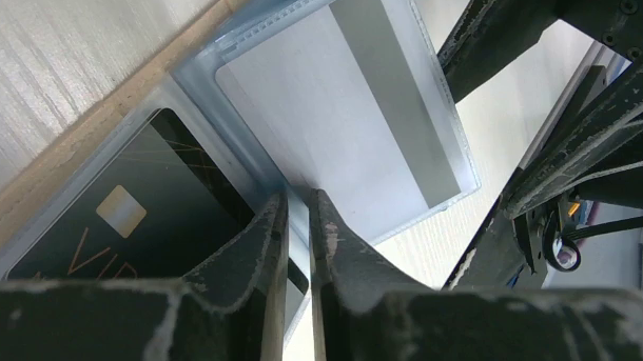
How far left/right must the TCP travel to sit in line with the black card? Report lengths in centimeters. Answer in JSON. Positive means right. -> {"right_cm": -3.5}
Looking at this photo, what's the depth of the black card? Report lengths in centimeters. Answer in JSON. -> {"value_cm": 11.7}
